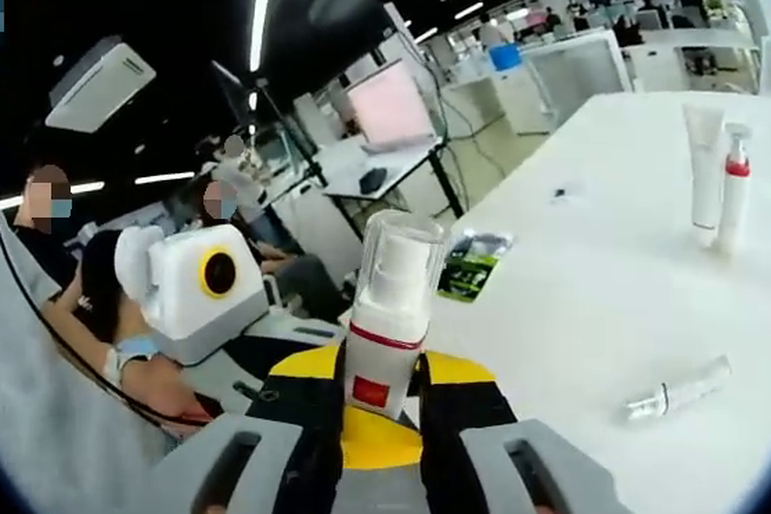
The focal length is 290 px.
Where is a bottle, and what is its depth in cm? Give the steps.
Pixel: (403, 261)
Endpoints: (354, 306), (428, 321)
Size in the image = sqrt((428 - 354)^2 + (321 - 306)^2) = 76 px
Real size ≈ 2.8 cm
Depth = focal length * real size / size in the image = 290 * 2.8 / 76 = 10.7 cm
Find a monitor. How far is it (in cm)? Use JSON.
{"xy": [386, 101], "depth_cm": 79.2}
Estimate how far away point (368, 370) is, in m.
0.101
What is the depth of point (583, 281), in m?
0.313
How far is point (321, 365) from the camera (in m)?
0.087
